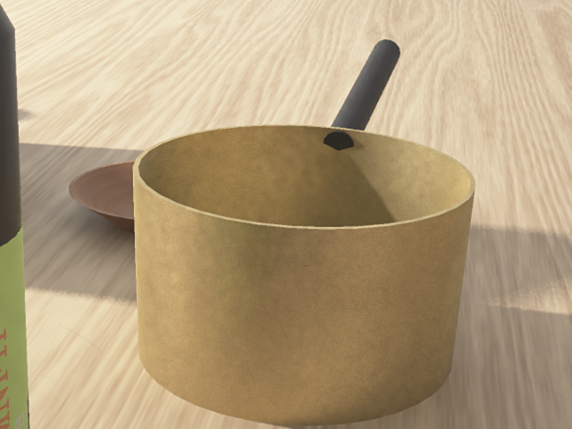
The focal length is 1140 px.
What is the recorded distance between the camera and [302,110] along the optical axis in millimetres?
1262

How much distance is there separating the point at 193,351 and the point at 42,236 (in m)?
0.284

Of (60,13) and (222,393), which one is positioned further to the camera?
(60,13)

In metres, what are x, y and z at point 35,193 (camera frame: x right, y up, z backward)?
(-0.211, 0.018, -0.961)

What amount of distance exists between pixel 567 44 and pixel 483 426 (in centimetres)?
117.6

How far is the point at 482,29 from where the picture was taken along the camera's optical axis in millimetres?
1781

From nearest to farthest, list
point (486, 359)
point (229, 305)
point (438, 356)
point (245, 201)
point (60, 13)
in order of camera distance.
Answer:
point (229, 305) → point (438, 356) → point (486, 359) → point (245, 201) → point (60, 13)

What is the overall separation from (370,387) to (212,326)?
9.2 centimetres

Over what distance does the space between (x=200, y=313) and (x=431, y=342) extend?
0.131 meters

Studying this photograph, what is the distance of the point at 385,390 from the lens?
0.626 m

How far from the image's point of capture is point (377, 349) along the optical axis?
61.3 cm

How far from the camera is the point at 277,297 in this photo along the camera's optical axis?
0.593 meters

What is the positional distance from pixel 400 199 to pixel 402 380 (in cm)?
15.8

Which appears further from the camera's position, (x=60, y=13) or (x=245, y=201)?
(x=60, y=13)

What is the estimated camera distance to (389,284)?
0.601 meters

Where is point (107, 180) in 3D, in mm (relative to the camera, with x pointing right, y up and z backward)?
(-148, 28, -950)

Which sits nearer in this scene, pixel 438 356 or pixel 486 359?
pixel 438 356

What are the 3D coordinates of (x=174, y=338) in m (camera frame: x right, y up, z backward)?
(-0.062, -0.068, -0.632)

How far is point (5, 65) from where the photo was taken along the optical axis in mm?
416

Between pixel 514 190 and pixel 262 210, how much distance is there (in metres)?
0.331

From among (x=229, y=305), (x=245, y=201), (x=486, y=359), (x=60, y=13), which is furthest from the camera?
(x=60, y=13)

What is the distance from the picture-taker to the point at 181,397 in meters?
0.642

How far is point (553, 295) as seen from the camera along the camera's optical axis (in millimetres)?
804
